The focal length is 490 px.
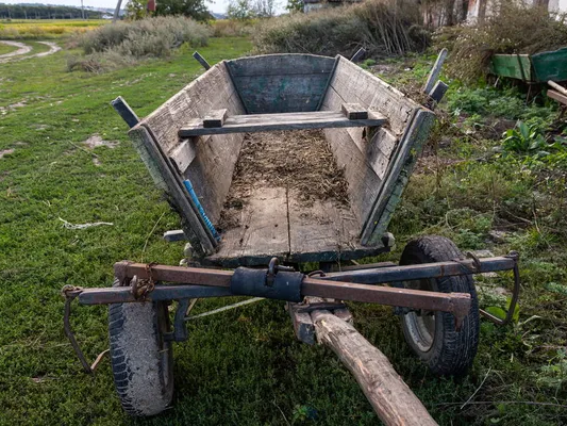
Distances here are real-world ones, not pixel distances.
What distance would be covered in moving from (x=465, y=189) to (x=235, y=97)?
9.15 feet

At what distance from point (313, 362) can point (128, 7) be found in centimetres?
3556

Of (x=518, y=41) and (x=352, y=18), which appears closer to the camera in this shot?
(x=518, y=41)

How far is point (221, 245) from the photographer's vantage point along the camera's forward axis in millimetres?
2944

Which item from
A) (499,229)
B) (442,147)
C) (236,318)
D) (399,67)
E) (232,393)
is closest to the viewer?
(232,393)

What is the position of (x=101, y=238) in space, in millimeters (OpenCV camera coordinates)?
(-1726, 237, 4716)

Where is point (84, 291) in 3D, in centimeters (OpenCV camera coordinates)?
(-87, 34, 218)

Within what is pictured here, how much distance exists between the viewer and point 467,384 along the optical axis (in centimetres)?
263

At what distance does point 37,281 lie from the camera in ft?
13.1

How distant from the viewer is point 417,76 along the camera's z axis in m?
10.8

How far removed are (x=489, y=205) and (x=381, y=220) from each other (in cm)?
251

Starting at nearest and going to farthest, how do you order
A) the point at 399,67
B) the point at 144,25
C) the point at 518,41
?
the point at 518,41 → the point at 399,67 → the point at 144,25

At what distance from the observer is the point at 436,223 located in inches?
179

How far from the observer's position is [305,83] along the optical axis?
6.09 metres

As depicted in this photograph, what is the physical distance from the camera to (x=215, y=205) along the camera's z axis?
11.2 feet

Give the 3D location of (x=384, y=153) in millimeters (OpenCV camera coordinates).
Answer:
(571, -333, 2784)

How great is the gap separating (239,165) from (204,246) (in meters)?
1.99

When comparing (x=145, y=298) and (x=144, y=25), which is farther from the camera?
(x=144, y=25)

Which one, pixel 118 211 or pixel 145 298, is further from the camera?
pixel 118 211

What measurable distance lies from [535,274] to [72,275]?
3.60m

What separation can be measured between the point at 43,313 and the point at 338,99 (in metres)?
3.32

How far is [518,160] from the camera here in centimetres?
561

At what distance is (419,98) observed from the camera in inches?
122
